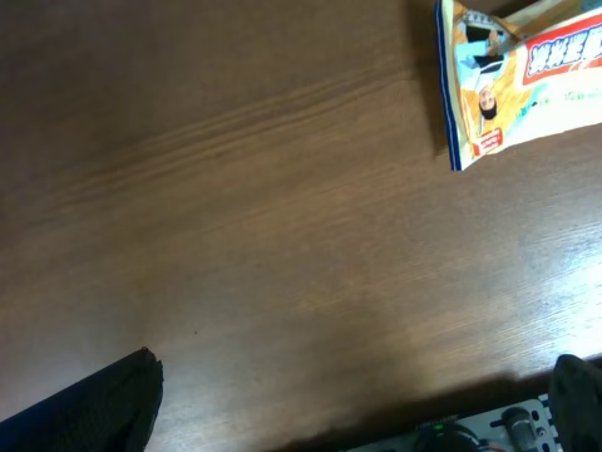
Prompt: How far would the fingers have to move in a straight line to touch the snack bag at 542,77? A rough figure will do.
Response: about 32 centimeters

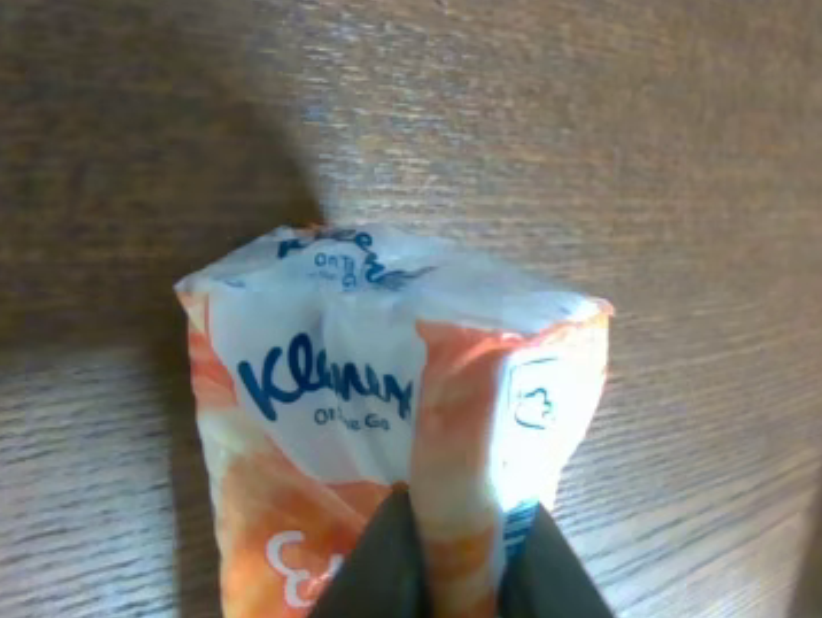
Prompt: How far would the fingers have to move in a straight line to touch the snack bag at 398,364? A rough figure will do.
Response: about 3 centimeters

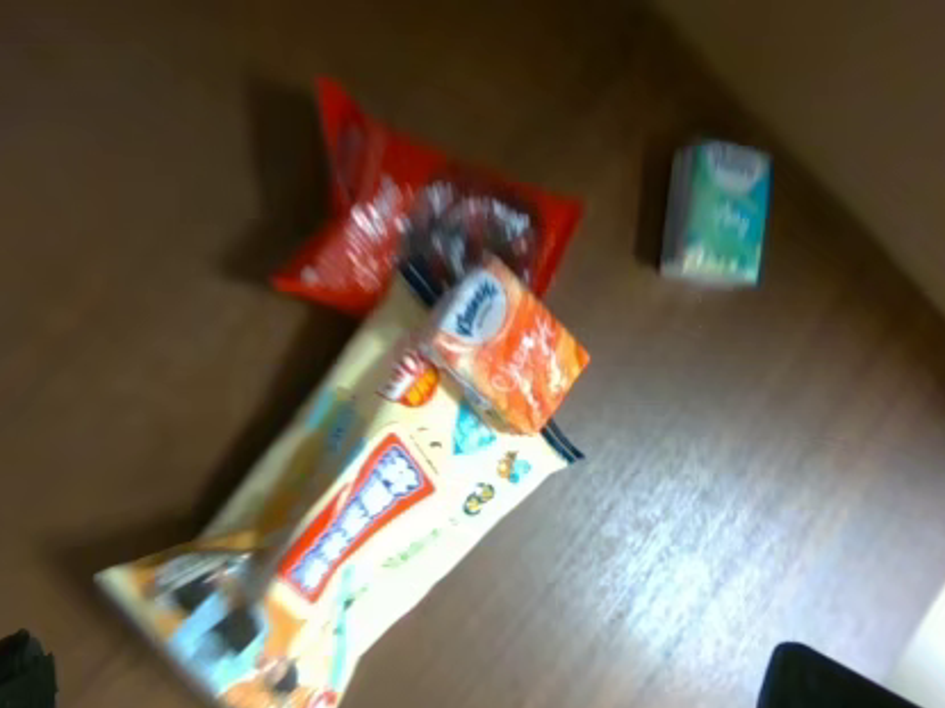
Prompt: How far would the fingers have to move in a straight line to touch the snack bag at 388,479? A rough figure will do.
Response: about 26 centimeters

